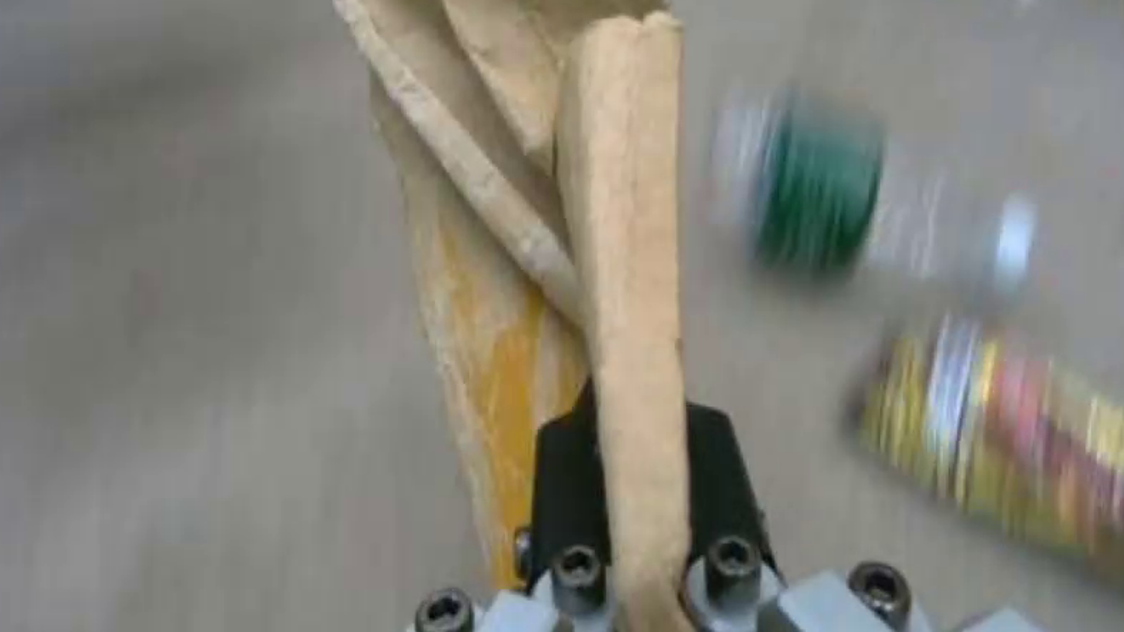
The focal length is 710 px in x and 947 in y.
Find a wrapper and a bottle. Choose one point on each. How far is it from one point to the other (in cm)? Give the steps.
Wrapper: at (1007, 435), depth: about 30.2 cm
Bottle: at (812, 189), depth: about 36.0 cm
Offset in the image plane: about 11.0 cm
Depth offset = 36.0 - 30.2 = 5.8 cm
Straight-line distance = sqrt(offset in the image plane^2 + depth offset^2) = sqrt(11.0^2 + 5.8^2) = 12.4 cm
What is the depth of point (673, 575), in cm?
9.1
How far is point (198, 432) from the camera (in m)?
0.307
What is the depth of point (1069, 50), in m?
0.612
